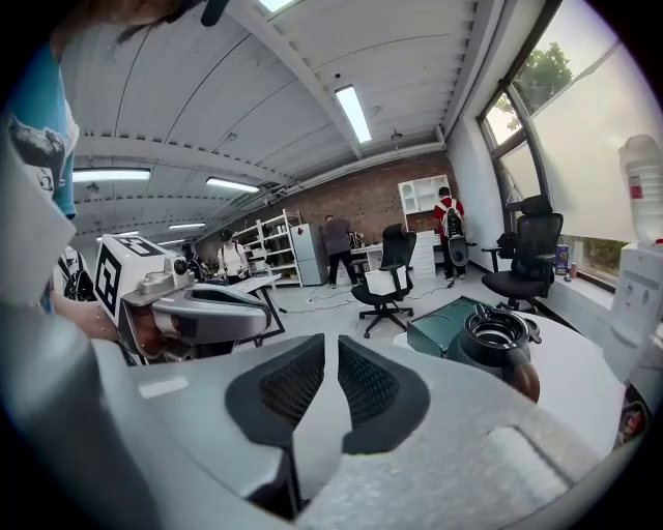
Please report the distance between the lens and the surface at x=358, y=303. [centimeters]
231.2 cm.
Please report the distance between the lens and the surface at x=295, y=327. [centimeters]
201.3 cm.
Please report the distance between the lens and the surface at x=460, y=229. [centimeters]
197.4 cm.
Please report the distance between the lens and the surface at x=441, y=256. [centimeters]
272.8 cm.
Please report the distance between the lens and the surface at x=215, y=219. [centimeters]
494.7 cm.
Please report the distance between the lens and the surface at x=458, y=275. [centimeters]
220.5 cm.
